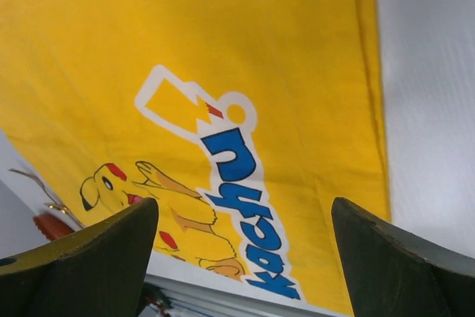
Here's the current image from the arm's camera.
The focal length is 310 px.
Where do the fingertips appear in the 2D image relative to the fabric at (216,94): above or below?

below

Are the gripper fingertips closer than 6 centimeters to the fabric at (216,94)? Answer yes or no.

no

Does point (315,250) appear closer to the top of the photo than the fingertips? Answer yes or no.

no

